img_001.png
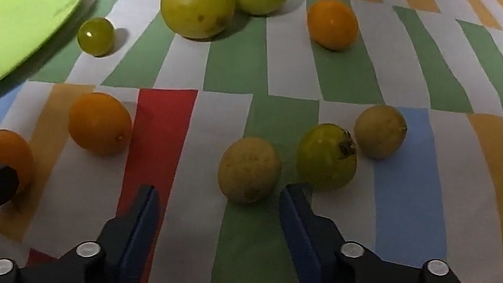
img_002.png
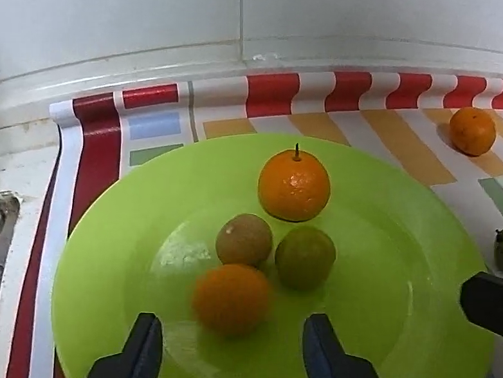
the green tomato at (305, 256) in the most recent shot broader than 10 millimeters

yes

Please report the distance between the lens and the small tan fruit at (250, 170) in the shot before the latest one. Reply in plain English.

Looking through the camera, the small tan fruit at (250, 170) in the shot before the latest one is about 119 millimeters away.

